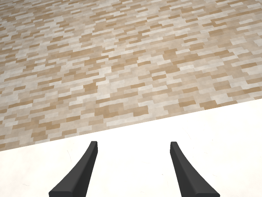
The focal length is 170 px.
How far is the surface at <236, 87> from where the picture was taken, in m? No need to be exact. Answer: around 1.1 m
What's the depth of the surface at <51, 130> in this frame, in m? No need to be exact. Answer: around 1.2 m
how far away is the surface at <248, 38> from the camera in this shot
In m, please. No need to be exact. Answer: around 1.3 m
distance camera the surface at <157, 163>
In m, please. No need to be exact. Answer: around 0.3 m
